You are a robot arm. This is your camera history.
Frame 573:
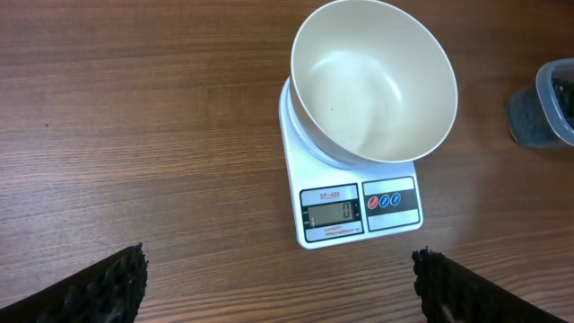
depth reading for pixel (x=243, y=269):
297 millimeters
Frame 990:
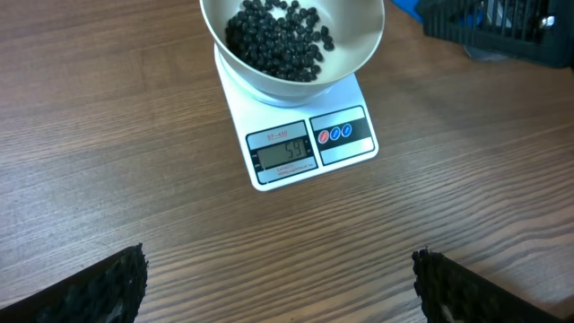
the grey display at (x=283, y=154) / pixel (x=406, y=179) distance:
157 millimeters
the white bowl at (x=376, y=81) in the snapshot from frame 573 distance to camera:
338 millimeters
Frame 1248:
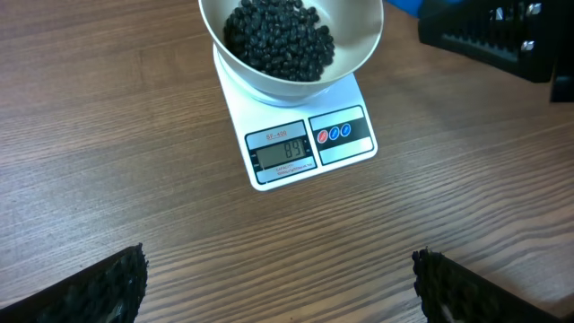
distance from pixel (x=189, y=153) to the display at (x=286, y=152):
105 millimeters
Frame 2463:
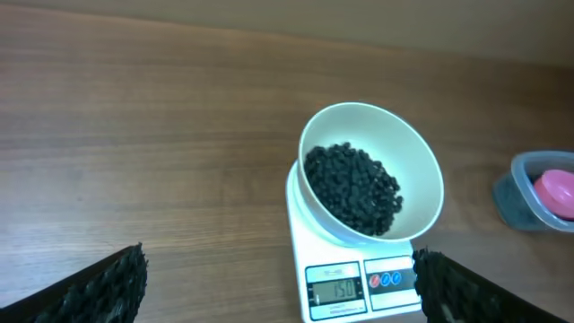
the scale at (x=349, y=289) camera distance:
325 millimeters
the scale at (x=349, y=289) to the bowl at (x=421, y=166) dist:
168 millimeters
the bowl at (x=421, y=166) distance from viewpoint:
350 millimeters
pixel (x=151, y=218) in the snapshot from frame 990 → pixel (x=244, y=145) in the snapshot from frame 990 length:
120 millimeters
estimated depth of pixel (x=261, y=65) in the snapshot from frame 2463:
491 millimeters
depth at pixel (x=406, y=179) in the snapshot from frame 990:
354 millimeters
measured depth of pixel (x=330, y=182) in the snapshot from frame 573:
315 millimeters
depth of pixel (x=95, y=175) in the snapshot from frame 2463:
339 millimeters
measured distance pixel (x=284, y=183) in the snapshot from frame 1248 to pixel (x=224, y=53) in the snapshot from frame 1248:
141 millimeters
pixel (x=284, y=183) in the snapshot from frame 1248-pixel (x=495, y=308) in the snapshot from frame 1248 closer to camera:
Pixel (x=495, y=308) in the snapshot from frame 1248
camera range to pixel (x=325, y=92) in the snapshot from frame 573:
318 millimeters
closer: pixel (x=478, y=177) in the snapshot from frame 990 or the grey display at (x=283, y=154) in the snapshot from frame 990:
The grey display at (x=283, y=154) in the snapshot from frame 990
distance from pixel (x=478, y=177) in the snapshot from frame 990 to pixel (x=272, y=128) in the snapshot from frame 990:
276 millimeters
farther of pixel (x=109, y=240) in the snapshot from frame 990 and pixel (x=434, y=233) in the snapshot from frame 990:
Pixel (x=434, y=233) in the snapshot from frame 990
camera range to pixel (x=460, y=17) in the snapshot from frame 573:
456 millimeters
